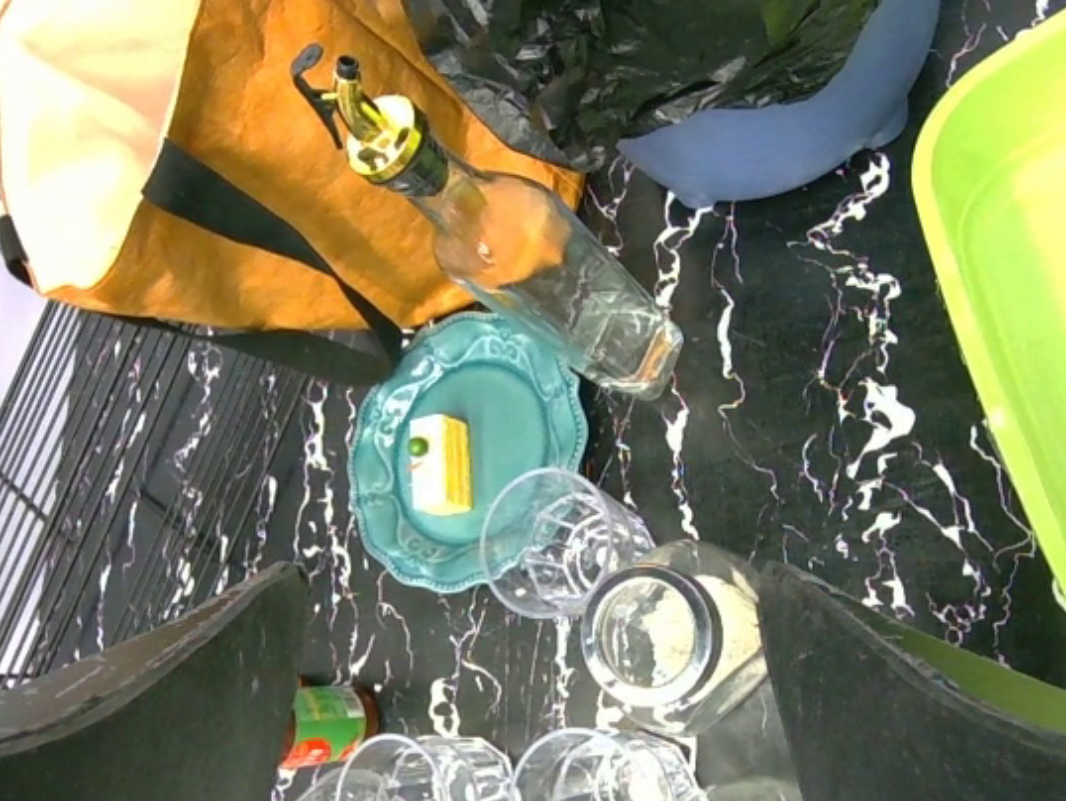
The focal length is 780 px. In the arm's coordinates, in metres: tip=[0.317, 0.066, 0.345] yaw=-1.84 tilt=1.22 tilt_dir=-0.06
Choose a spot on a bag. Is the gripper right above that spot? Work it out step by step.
Bag: pixel (177, 189)
Going straight down, the gripper lands at: (845, 669)
Error right in the image ≈ -0.254 m
Error up in the image ≈ 0.235 m
Image right, in the arm's axes = (cos(yaw), sin(yaw)) = (cos(-1.84), sin(-1.84)) = (-0.266, -0.964)
Image up, in the arm's axes = (-sin(yaw), cos(yaw)) = (0.964, -0.266)
Move = error right · image right + error up · image up = -0.254 · (-0.266, -0.964) + 0.235 · (0.964, -0.266) = (0.294, 0.182) m
Target = tip + move = (0.317, 0.066) + (0.294, 0.182) = (0.611, 0.248) m
Distance to move = √(0.294² + 0.182²) = 0.346 m
Lined up (within 0.02 m)? 0.346 ≥ 0.02, so no
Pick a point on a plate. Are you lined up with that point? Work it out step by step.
Plate: pixel (472, 367)
Going straight down, the gripper lands at: (845, 669)
Error right in the image ≈ -0.237 m
Error up in the image ≈ 0.226 m
Image right, in the arm's axes = (cos(yaw), sin(yaw)) = (cos(-1.84), sin(-1.84)) = (-0.266, -0.964)
Image up, in the arm's axes = (-sin(yaw), cos(yaw)) = (0.964, -0.266)
Move = error right · image right + error up · image up = -0.237 · (-0.266, -0.964) + 0.226 · (0.964, -0.266) = (0.281, 0.168) m
Target = tip + move = (0.317, 0.066) + (0.281, 0.168) = (0.598, 0.234) m
Distance to move = √(0.281² + 0.168²) = 0.327 m
Lined up (within 0.02 m)? 0.327 ≥ 0.02, so no
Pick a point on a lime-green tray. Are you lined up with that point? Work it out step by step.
Lime-green tray: pixel (1041, 177)
Going straight down, the gripper lands at: (845, 669)
Error right in the image ≈ 0.134 m
Error up in the image ≈ 0.252 m
Image right, in the arm's axes = (cos(yaw), sin(yaw)) = (cos(-1.84), sin(-1.84)) = (-0.266, -0.964)
Image up, in the arm's axes = (-sin(yaw), cos(yaw)) = (0.964, -0.266)
Move = error right · image right + error up · image up = 0.134 · (-0.266, -0.964) + 0.252 · (0.964, -0.266) = (0.207, -0.196) m
Target = tip + move = (0.317, 0.066) + (0.207, -0.196) = (0.524, -0.130) m
Distance to move = √(0.207² + (-0.196)²) = 0.285 m
Lined up (within 0.02 m)? 0.285 ≥ 0.02, so no
